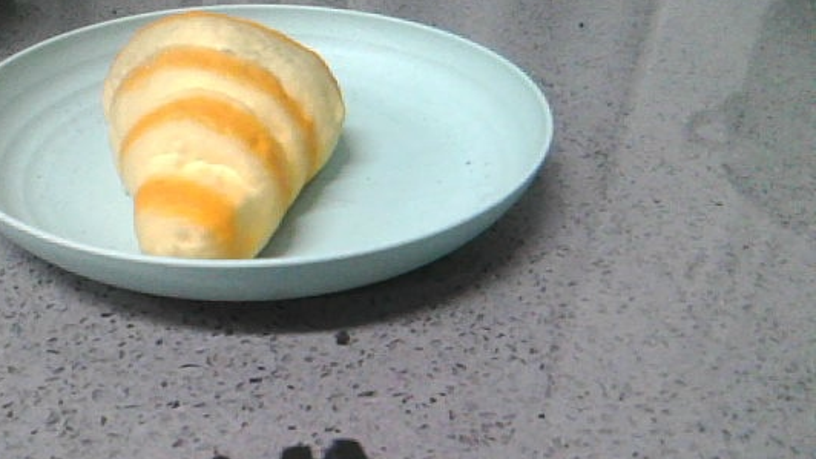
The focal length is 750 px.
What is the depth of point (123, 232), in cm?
23.8
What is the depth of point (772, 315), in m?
0.213
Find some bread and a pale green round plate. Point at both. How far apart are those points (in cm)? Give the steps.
Bread: at (224, 112), depth: about 21.8 cm
Pale green round plate: at (450, 126), depth: about 29.5 cm
Gap in the image plane: about 7.9 cm
Depth gap = 29.5 - 21.8 = 7.7 cm
Total distance = sqrt(gap in the image plane^2 + depth gap^2) = sqrt(7.9^2 + 7.7^2) = 11.0 cm
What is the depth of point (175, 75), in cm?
23.0
